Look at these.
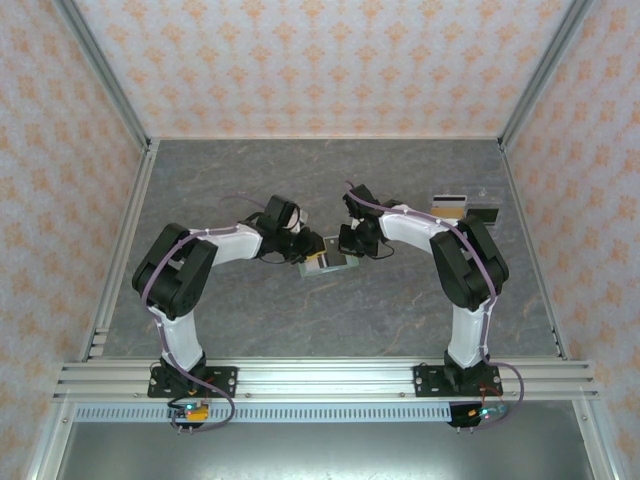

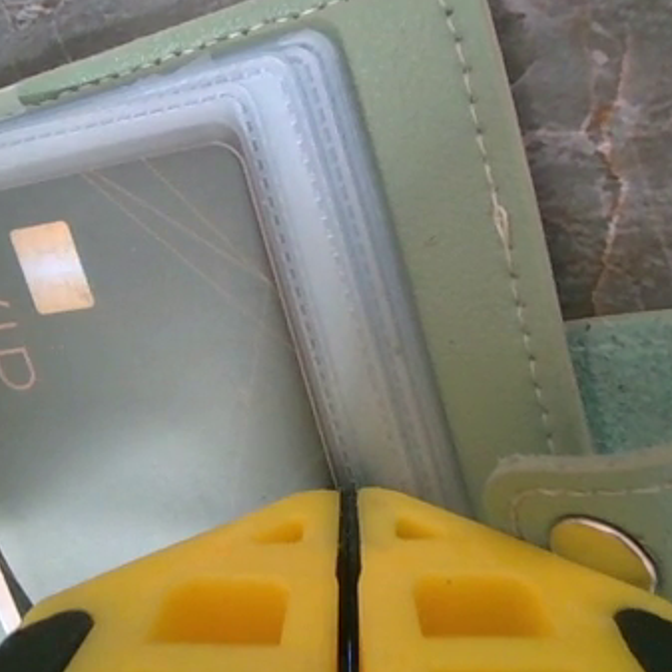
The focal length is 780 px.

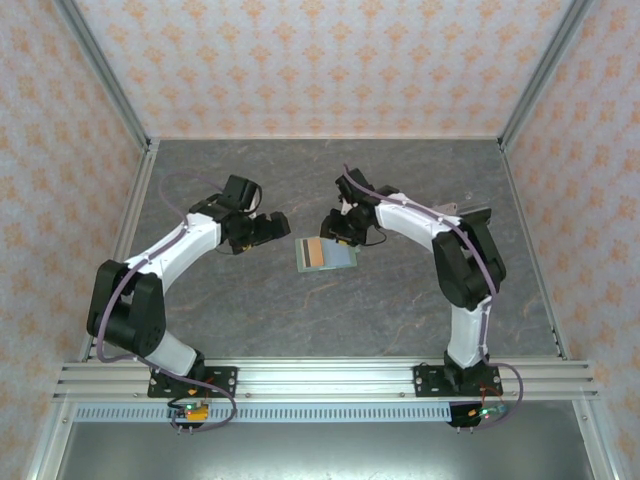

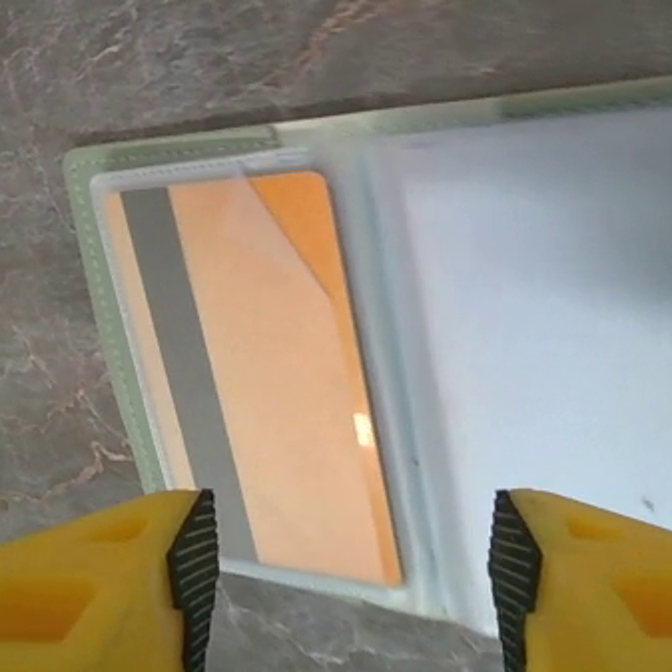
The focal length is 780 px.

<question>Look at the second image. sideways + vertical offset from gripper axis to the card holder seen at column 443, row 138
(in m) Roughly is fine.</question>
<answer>right by 0.01 / up by 0.05</answer>
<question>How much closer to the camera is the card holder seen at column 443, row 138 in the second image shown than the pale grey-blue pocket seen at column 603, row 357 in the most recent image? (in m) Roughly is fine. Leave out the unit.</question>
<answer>0.04</answer>
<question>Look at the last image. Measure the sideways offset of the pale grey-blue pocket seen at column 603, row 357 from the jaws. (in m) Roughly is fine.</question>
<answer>right by 0.04</answer>
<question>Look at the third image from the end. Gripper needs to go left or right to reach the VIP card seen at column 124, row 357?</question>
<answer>left</answer>
